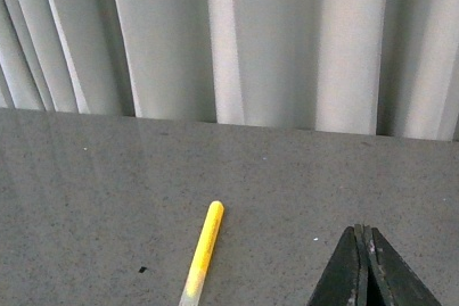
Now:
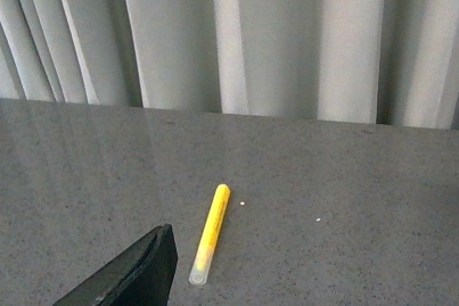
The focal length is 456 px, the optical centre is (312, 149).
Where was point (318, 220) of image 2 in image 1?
[315, 239]
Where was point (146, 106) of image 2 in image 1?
[138, 115]
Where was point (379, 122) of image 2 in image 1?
[379, 133]
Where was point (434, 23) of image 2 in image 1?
[437, 32]
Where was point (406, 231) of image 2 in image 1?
[407, 252]
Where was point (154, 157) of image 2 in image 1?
[145, 170]
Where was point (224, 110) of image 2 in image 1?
[220, 121]
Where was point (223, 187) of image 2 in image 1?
[217, 203]
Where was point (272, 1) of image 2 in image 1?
[269, 9]
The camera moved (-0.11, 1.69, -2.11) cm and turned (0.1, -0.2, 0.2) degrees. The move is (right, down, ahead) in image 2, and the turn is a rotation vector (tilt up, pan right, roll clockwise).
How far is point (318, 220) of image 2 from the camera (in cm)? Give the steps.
In image 1: (315, 239)
Lens distortion: small
Without the rotation = (315, 239) rotated by (-0.1, 0.2, -0.2) degrees = (317, 240)
Shift in y = 240 - 220 = 20 px
Pixels from centre = 240 - 149 = 91 px
Depth = (focal length * move down - pixels from centre * move ahead) / shift = (456 * 1.69 - 91 * (-2.11)) / 20 = (770.64 - (-192.01)) / 20 = 962.65 / 20 = 48.1 cm
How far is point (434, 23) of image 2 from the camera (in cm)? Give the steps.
In image 1: (437, 32)
Lens distortion: small
Without the rotation = (437, 32) rotated by (-0.1, 0.2, -0.2) degrees = (438, 32)
Shift in y = 32 - 23 = 9 px, too small to triangulate
Depth by eye ≈ 58.9 cm
